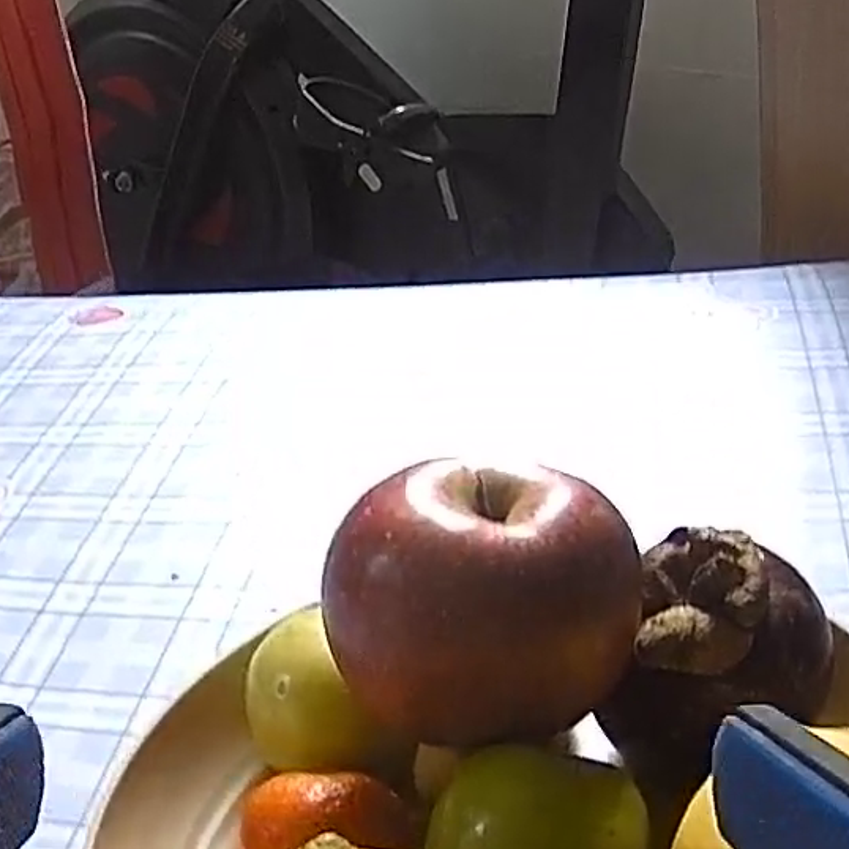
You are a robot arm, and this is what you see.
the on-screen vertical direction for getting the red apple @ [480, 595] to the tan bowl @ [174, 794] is down
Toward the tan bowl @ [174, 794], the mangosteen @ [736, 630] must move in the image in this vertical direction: down.
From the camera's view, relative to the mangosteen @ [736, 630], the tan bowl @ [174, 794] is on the left.
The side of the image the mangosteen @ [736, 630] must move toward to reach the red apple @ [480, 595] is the left.
